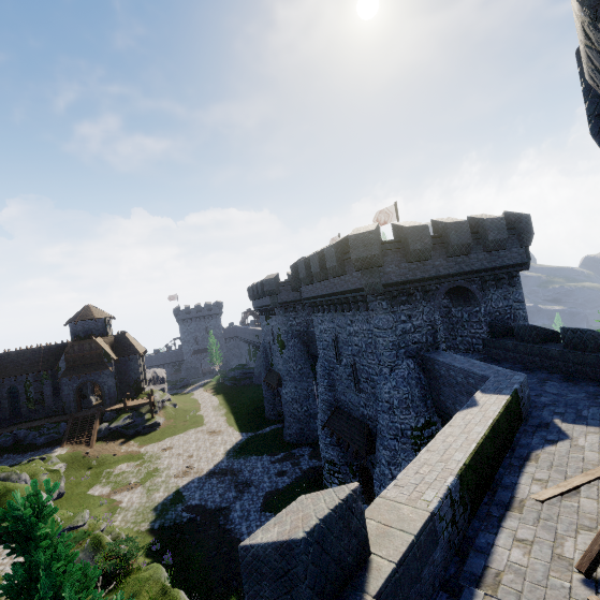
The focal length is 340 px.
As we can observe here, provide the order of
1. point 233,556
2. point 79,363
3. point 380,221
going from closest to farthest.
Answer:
point 233,556, point 380,221, point 79,363

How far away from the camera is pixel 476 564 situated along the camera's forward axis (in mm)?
5883

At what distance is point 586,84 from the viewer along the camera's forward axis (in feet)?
14.9

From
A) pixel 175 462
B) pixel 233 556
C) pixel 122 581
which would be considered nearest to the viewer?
pixel 122 581

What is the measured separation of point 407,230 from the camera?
17.4 m

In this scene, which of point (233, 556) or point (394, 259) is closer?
point (394, 259)

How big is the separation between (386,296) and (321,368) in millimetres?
9877

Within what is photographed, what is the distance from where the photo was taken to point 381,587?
4.42 m

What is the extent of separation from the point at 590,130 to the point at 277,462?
32.6 m

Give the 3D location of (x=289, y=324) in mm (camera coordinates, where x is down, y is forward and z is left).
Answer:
(2597, 36874, 1174)

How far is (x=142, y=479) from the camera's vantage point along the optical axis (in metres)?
31.2

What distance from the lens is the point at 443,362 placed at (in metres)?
16.1

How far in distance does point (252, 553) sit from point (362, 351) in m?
16.0

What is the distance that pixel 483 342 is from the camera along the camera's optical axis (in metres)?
19.9

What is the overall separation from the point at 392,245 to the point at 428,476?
12.7 metres

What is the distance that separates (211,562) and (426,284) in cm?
1986

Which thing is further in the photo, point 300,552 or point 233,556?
point 233,556

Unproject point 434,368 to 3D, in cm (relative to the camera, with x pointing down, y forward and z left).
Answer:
(333, 1723, -655)

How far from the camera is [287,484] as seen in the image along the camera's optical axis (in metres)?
27.7

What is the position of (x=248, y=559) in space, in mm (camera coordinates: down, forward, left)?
(3414, 4617, 683)

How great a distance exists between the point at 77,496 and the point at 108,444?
30.6ft

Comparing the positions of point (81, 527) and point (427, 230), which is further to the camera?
point (81, 527)

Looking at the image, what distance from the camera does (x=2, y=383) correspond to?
43559 mm
